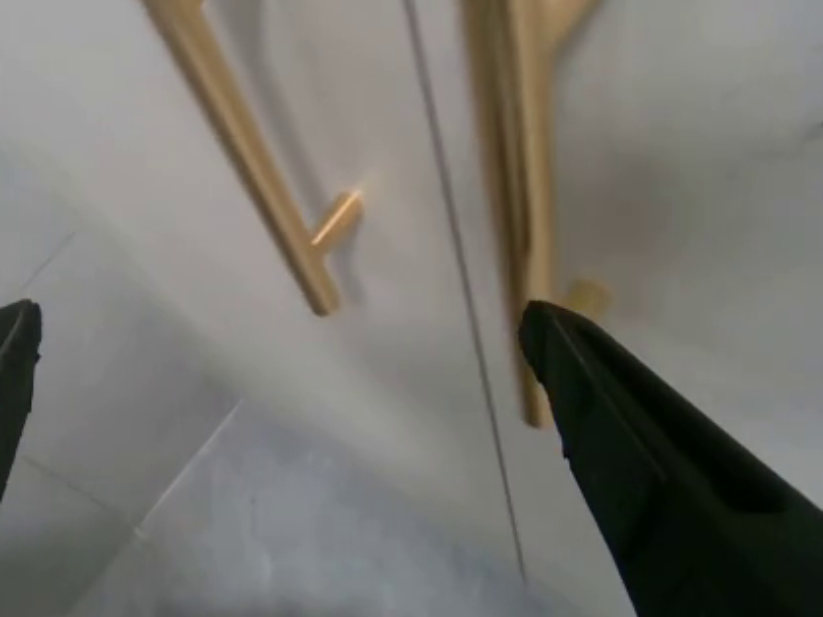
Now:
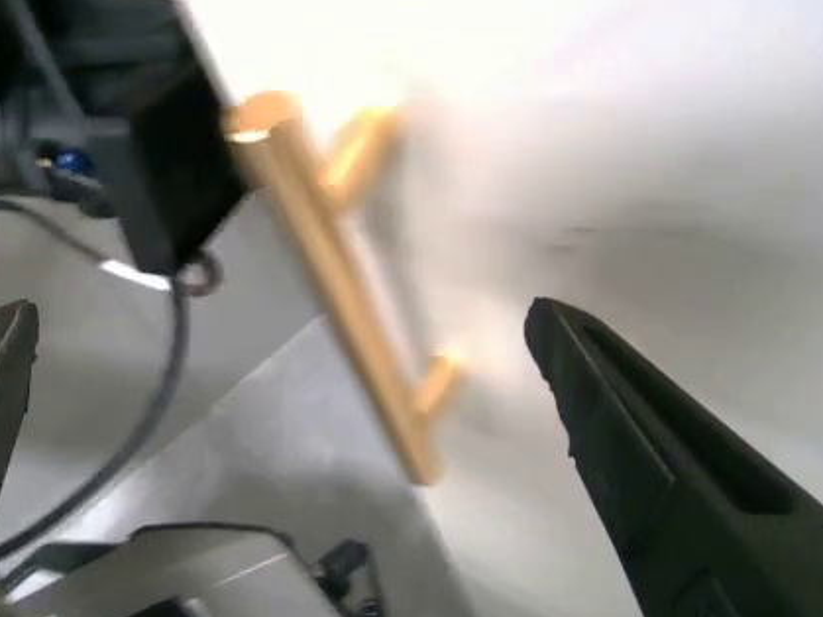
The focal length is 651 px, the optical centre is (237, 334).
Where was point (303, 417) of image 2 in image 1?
[235, 528]
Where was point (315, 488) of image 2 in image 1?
[260, 610]
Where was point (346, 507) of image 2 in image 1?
out of view
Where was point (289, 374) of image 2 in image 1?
[213, 480]
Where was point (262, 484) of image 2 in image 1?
[202, 614]
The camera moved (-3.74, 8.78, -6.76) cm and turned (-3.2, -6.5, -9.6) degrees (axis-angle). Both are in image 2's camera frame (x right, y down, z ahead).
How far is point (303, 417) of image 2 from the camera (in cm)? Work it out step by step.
Match in image 1: (235, 528)
Lens distortion: small
Corrected for the turn = (235, 528) rotated by (3.2, 6.5, 9.6) degrees = (279, 493)
Parallax in y = 493 - 417 = 76 px
Pixels from centre = 493 - 334 = 159 px
Depth = (focal length × move down - pixels from centre × move ahead) / parallax = (651 × 8.78 - 159 × (-6.76)) / 76 = (5715.78 - (-1074.84)) / 76 = 6790.62 / 76 = 89.4 cm
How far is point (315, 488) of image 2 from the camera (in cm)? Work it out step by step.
Match in image 1: (260, 610)
Lens distortion: small
Corrected for the turn = (260, 610) rotated by (3.2, 6.5, 9.6) degrees = (290, 576)
Parallax in y = 576 - 488 = 88 px
Pixels from centre = 576 - 334 = 242 px
Depth = (focal length × move down - pixels from centre × move ahead) / parallax = (651 × 8.78 - 242 × (-6.76)) / 88 = (5715.78 - (-1635.92)) / 88 = 7351.7 / 88 = 83.5 cm
